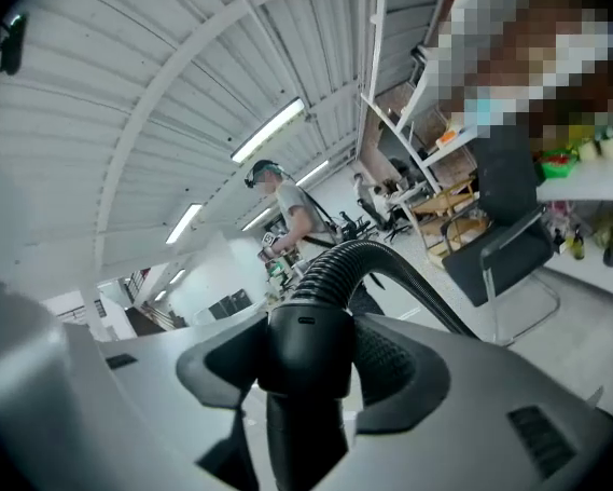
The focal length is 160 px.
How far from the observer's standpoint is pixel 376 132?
2881mm

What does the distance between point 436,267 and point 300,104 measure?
2543 millimetres

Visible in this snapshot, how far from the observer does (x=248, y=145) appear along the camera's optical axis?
1888 mm

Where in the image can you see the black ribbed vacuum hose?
(376, 263)

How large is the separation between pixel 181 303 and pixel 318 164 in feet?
23.206

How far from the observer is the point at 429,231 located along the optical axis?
53.15 inches

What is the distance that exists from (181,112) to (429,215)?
4.226 meters

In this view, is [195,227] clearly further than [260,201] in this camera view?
No

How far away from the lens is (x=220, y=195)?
125.96 inches

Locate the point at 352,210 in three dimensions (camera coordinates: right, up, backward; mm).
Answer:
(1482, 1092, -5014)

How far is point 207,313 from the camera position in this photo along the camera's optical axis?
4.149 ft

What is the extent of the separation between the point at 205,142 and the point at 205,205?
70.15 inches

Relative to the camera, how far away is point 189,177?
219.9 centimetres

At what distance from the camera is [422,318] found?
3.644 ft

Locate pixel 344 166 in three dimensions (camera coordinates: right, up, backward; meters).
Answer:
(1.249, 2.583, -4.938)

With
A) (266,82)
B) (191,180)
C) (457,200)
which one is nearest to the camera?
(457,200)

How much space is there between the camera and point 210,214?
11.605 feet
